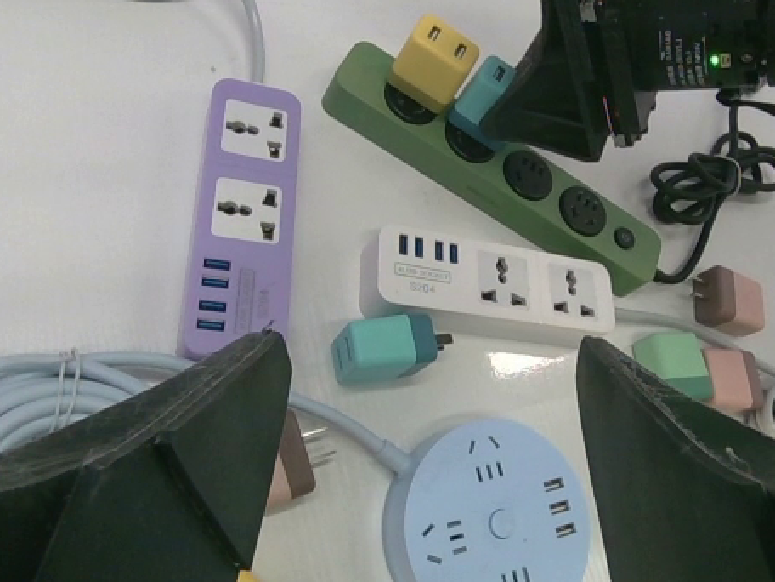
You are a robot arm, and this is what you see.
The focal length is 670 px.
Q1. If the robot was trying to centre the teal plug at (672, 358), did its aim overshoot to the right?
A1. no

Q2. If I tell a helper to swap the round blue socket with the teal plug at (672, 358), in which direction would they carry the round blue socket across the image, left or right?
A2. right

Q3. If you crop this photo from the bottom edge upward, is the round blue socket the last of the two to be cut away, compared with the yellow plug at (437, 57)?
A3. no

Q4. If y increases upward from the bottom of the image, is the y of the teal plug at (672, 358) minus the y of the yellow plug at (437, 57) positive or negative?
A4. negative

